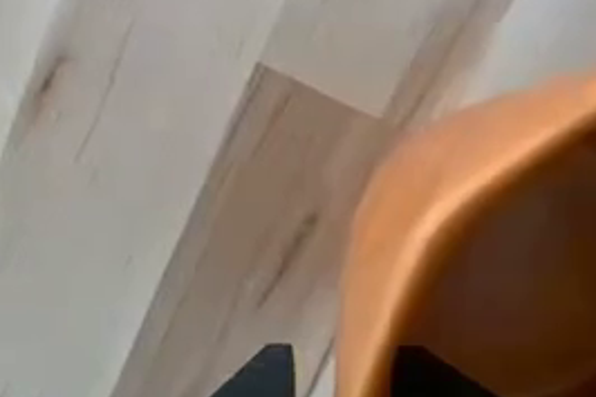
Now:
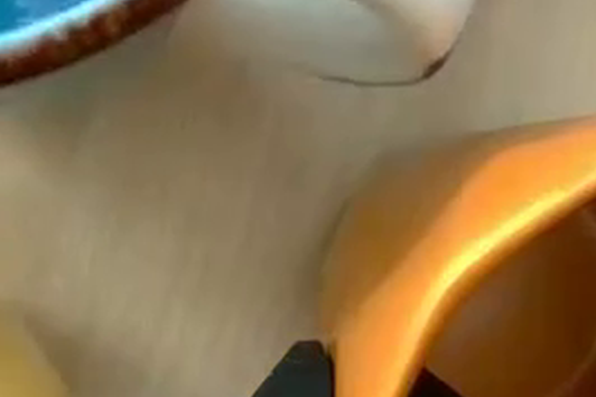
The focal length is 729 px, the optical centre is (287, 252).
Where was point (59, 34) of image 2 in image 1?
moved
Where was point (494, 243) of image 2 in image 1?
moved
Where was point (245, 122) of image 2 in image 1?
out of view
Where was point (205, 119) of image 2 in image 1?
out of view
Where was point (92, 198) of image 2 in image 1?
out of view
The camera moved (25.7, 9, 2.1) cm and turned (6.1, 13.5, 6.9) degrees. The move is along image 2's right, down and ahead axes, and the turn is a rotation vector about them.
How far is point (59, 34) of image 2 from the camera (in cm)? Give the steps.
Match in image 1: it moved, so can't triangulate
Depth by eye ≈ 5.7 cm
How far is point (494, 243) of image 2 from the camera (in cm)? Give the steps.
Match in image 1: it moved, so can't triangulate
Depth by eye ≈ 7.2 cm
